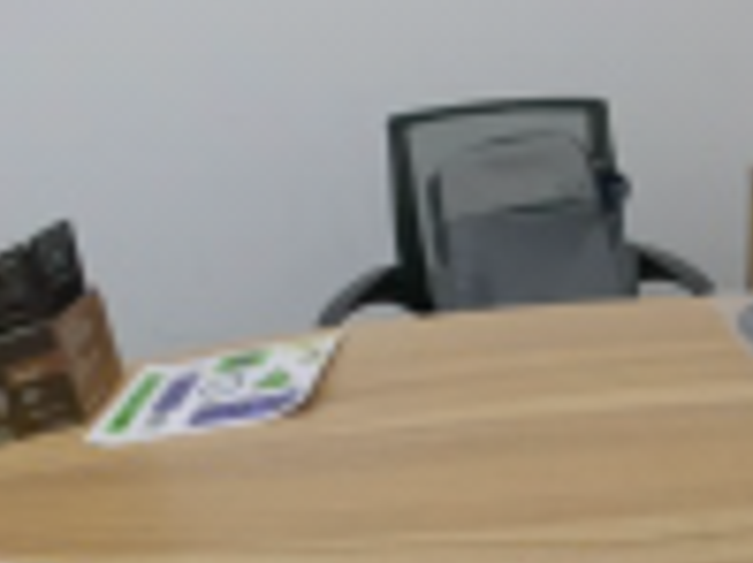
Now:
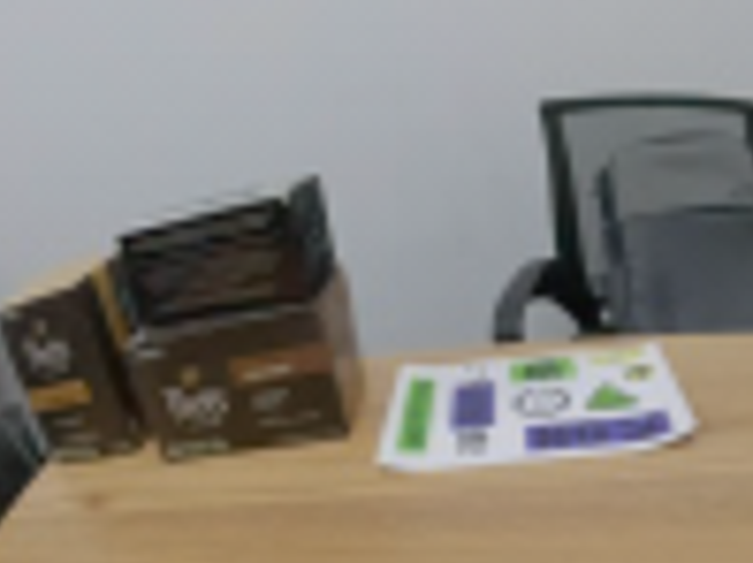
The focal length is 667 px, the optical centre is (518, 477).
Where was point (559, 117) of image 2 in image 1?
[405, 131]
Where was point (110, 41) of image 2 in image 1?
[33, 78]
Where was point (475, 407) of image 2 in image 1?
[177, 393]
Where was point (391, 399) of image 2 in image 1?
[122, 391]
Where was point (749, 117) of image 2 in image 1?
[594, 114]
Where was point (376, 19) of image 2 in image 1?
[260, 46]
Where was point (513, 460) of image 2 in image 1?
[177, 433]
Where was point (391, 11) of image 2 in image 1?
[273, 38]
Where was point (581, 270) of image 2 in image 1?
[422, 272]
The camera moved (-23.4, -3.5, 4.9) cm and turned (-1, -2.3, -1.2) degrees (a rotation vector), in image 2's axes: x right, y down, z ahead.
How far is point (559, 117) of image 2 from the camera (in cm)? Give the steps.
Match in image 1: (405, 131)
Lens distortion: too large to triangulate
Depth by eye ≈ 108.2 cm
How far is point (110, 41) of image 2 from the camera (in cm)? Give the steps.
Match in image 1: (33, 78)
Lens distortion: too large to triangulate
Depth by eye ≈ 121.3 cm
